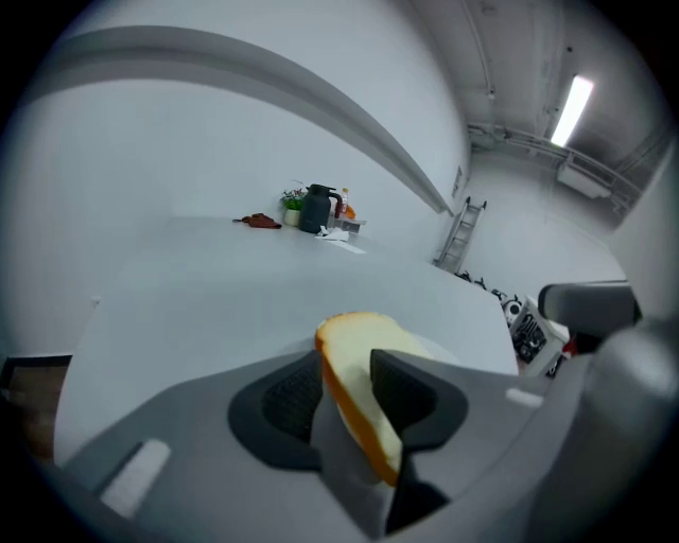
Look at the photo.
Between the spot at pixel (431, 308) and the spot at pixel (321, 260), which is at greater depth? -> spot at pixel (321, 260)
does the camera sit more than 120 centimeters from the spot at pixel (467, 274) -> Yes
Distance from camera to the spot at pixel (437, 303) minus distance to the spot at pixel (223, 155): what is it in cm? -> -16.5
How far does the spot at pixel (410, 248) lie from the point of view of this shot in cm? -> 208.3
